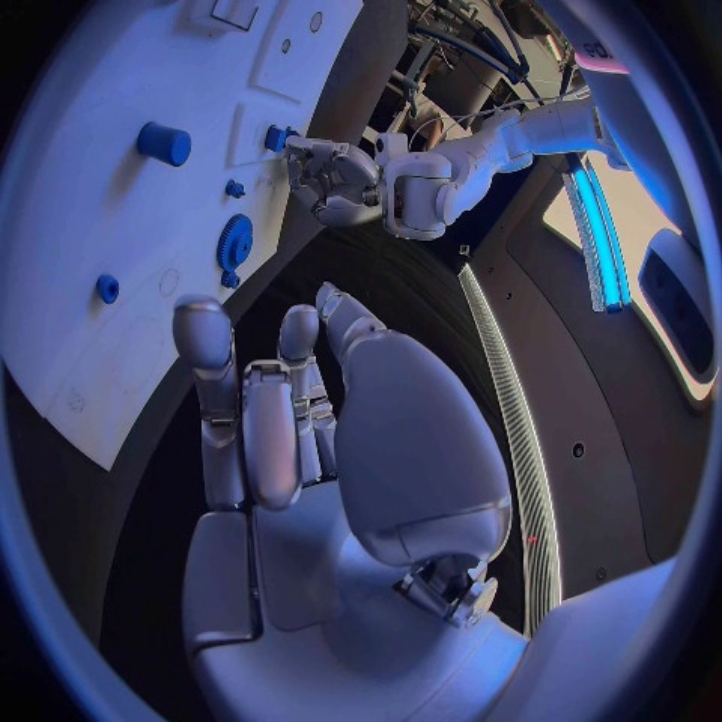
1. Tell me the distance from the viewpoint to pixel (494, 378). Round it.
1.8 m.
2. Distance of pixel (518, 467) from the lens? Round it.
1.2 m.
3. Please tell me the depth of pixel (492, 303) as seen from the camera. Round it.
2.2 m.
